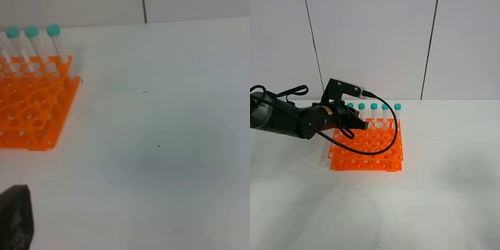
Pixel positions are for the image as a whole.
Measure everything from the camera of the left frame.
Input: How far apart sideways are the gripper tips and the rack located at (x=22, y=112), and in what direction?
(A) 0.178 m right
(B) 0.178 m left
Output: B
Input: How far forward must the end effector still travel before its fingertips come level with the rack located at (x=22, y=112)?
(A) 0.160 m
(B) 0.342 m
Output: B
